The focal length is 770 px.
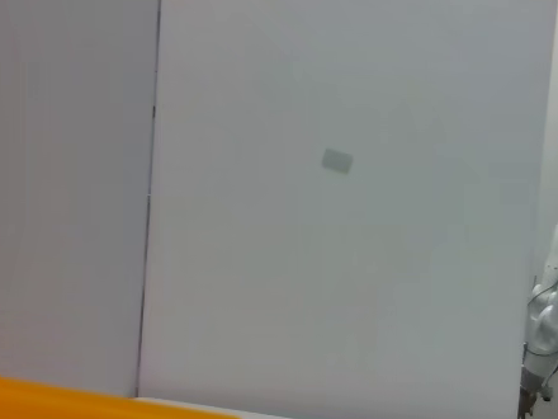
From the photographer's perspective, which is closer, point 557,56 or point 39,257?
point 39,257

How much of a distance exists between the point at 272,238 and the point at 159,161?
0.142m

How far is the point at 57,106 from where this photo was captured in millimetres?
633

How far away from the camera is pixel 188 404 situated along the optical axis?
0.817m

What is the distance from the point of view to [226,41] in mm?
787

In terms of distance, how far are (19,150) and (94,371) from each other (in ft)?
0.812

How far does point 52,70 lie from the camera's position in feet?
2.043

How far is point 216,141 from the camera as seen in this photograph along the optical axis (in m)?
0.797

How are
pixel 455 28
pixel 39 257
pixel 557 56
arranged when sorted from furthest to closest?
pixel 557 56 > pixel 455 28 > pixel 39 257

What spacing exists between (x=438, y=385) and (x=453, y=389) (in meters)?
0.015

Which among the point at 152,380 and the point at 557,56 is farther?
the point at 557,56

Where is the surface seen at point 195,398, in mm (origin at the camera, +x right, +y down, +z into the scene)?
(-87, 198, 820)

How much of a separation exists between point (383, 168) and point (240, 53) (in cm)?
18.6

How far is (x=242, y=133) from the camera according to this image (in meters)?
0.791

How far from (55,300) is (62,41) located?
21.2cm

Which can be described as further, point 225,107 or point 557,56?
point 557,56

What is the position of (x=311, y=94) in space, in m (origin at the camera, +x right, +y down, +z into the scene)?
(0.033, -0.116, 0.776)

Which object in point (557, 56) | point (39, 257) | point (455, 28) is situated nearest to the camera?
point (39, 257)

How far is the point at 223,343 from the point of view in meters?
0.810

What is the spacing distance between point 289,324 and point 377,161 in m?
0.190

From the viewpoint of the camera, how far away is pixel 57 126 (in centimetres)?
63.6

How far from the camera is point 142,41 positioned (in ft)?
2.528

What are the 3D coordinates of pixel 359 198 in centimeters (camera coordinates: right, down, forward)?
(8.1, -1.1, 77.4)
